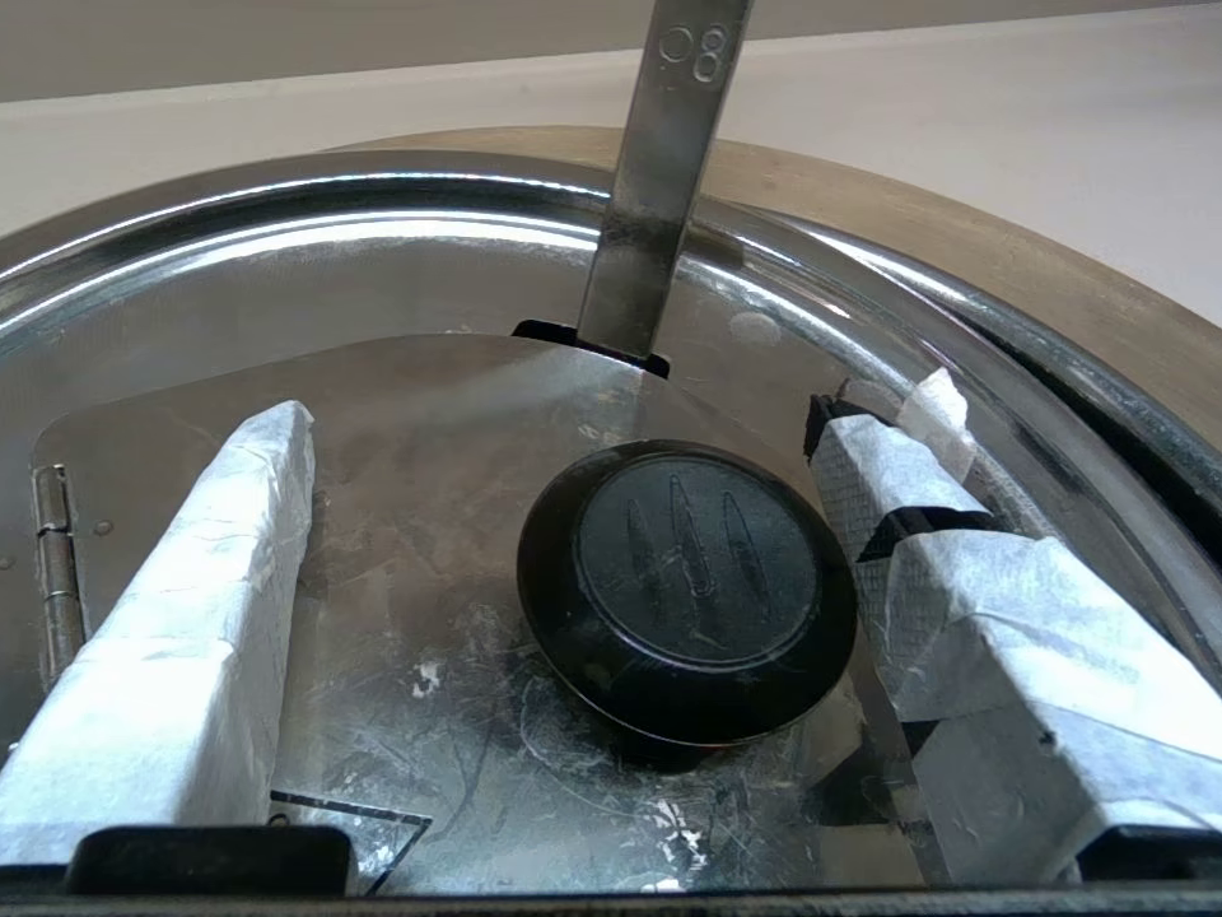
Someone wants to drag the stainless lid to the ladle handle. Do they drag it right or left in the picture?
right

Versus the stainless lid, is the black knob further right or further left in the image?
right

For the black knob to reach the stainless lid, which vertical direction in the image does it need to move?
up

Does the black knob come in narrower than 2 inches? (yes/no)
yes

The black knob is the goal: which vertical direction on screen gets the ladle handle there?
down

